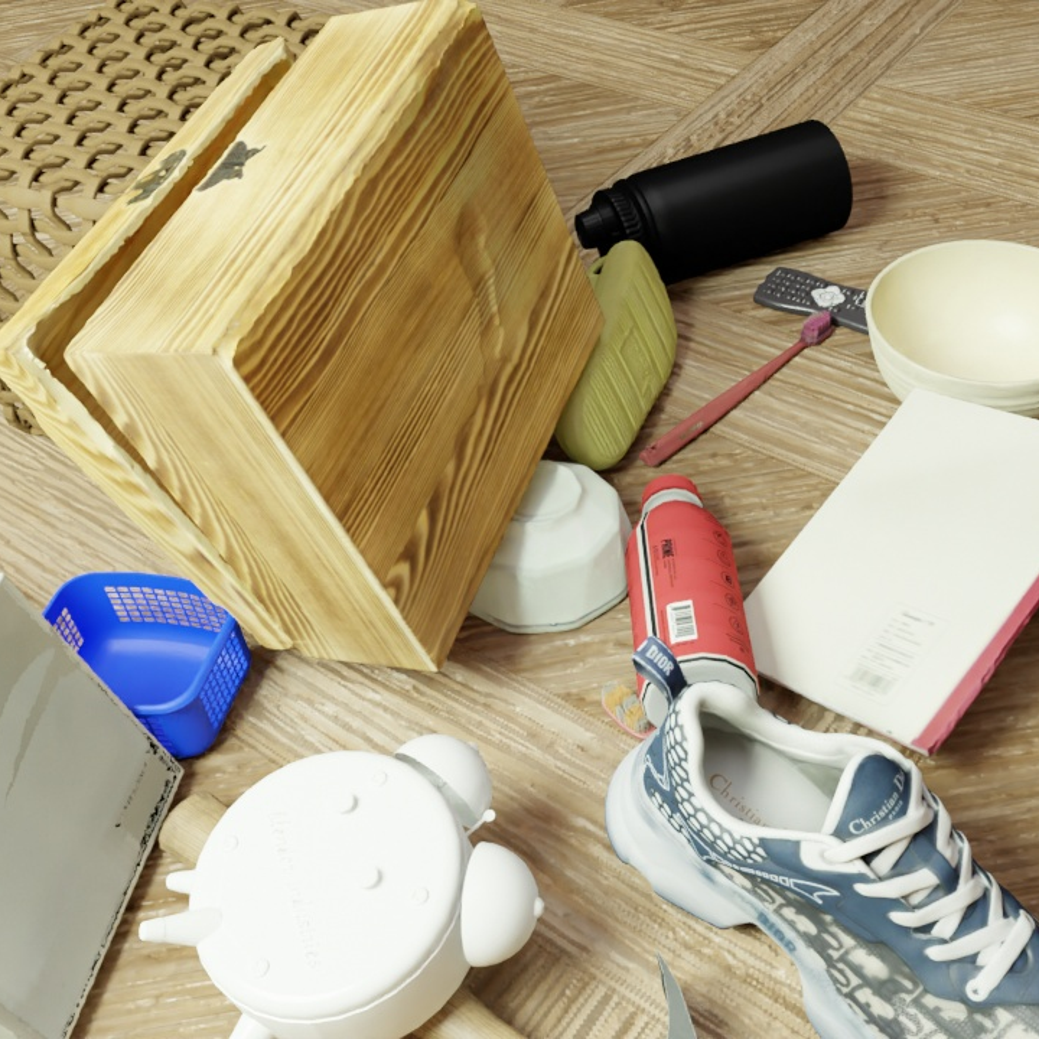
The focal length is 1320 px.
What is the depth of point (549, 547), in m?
0.76
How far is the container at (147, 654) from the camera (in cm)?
74.5
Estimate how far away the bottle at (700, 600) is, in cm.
74.0
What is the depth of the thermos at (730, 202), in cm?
98.8
